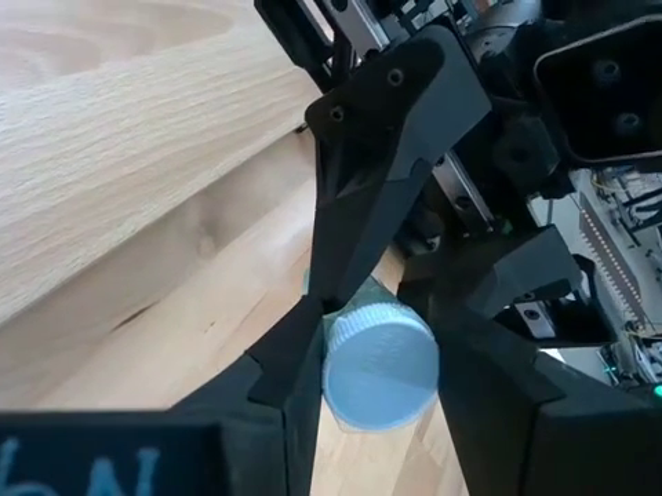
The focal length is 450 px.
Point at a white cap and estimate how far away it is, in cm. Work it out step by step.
Position in the image: (381, 363)
Opposite edges: (380, 303), (380, 430)
Size in the image = 430 − 303 = 127 px
Physical size ≈ 2.7 cm
Depth = focal length × physical size / size in the image = 450 × 2.7 / 127 = 9.6 cm
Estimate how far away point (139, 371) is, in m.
0.26
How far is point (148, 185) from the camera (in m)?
0.26
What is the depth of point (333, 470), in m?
0.33
